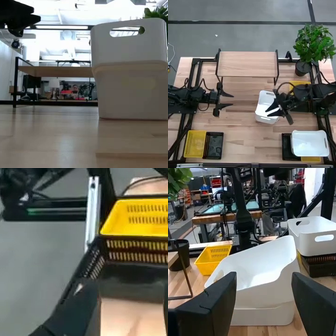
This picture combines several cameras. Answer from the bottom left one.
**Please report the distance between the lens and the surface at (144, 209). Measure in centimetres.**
66.2 cm

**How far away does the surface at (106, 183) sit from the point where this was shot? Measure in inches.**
26.9 in

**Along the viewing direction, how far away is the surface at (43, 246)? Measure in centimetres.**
235.4 cm

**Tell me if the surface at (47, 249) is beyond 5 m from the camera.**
No

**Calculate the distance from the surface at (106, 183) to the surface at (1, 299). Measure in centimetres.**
150.7 cm

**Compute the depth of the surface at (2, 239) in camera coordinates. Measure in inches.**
101.9 in

